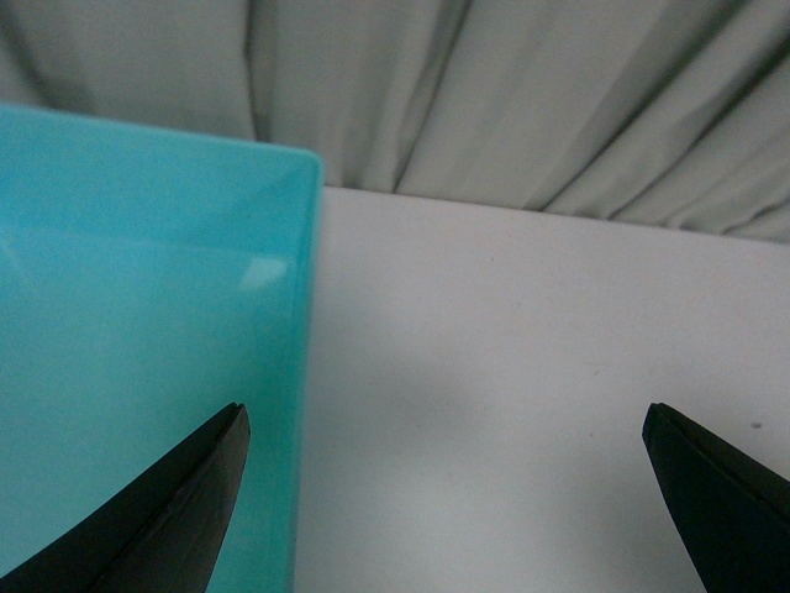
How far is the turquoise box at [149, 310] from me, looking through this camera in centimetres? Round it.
34
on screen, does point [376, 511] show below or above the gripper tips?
below
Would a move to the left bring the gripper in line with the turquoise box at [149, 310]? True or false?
true
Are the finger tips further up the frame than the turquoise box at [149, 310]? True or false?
false
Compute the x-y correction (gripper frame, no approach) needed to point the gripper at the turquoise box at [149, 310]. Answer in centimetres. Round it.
18 left, 11 down
